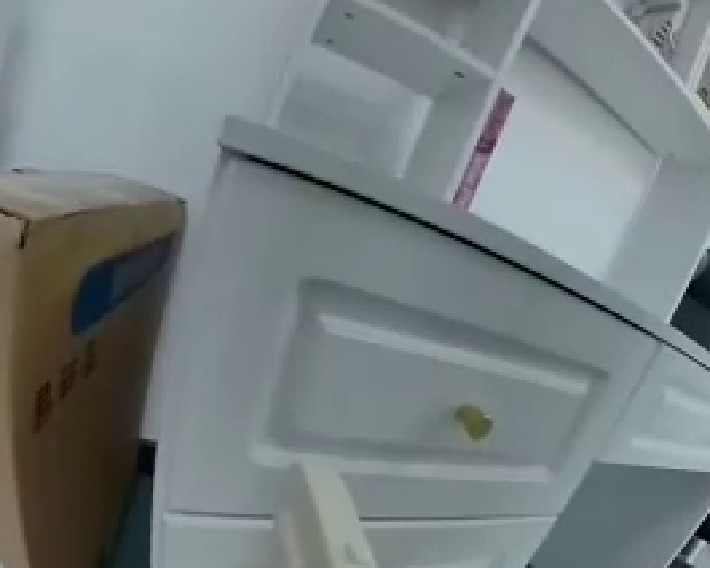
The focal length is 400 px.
Input: Which is farther out, the surface at column 454, row 419 or the surface at column 609, row 521?
Output: the surface at column 609, row 521
Input: I need to know which is nearer the camera, the surface at column 204, row 507 or the surface at column 392, row 79.
Output: the surface at column 204, row 507
Input: What is the depth value of the surface at column 555, row 68 (millimetres)?
Output: about 920 mm
Input: How far is the surface at column 486, row 65 from where the picture was taken (millimetres)?
Output: about 599 mm
Input: How far from the camera would you say the surface at column 143, row 162 is (millimetres)?
Output: about 831 mm
